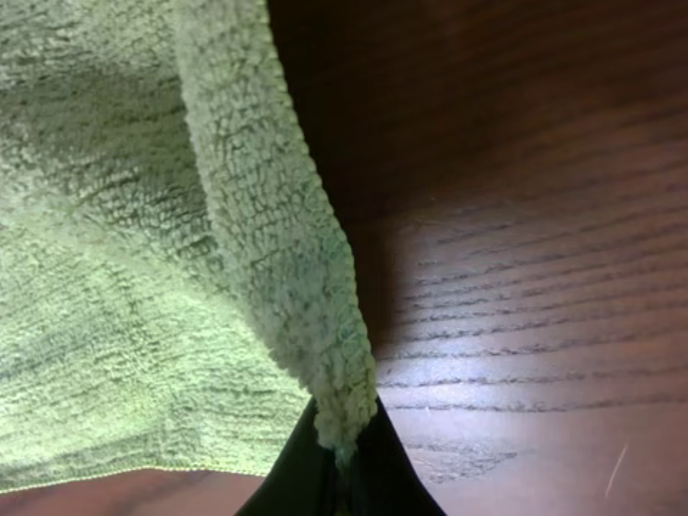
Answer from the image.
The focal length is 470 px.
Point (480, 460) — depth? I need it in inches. Estimated at 5.8 inches.
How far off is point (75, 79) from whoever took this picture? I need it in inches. That's 5.1 inches.
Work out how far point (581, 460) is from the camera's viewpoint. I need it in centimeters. Somewhere near 13.8 centimeters.
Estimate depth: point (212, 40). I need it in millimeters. 96 millimeters from the camera.
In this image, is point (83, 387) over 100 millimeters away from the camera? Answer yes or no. Yes
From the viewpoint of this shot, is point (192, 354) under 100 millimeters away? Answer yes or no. No
